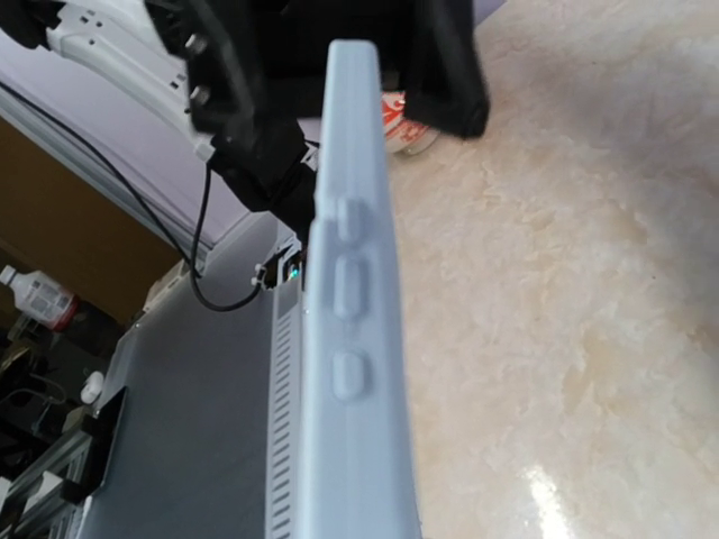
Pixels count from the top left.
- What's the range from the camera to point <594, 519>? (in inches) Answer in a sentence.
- The range from the camera to point <594, 519> is 9.2 in.
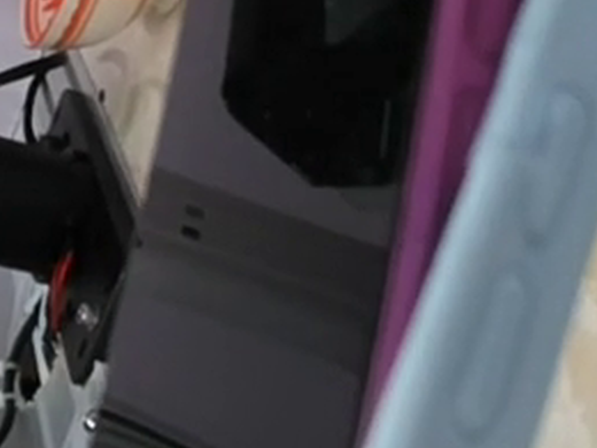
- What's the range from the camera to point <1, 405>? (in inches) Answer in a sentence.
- The range from the camera to point <1, 405> is 23.6 in.
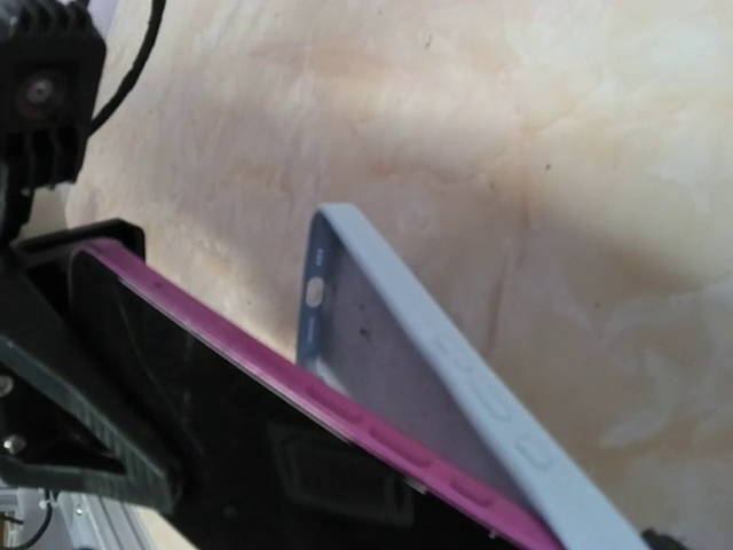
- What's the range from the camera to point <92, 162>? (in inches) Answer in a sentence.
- The range from the camera to point <92, 162> is 22.2 in.
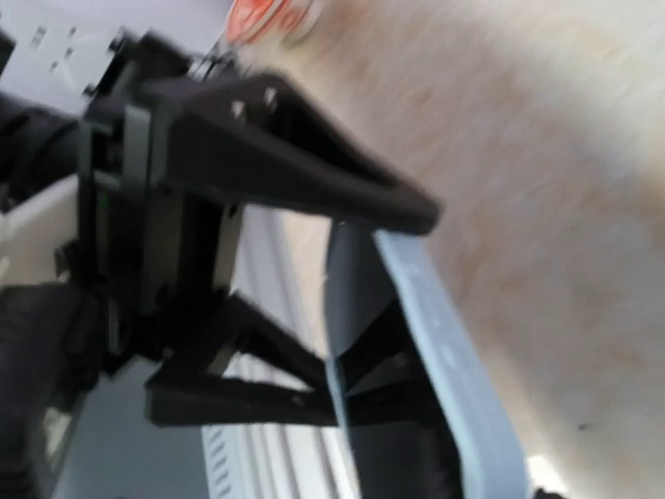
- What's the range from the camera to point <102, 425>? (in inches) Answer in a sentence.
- The range from the camera to point <102, 425> is 21.2 in.
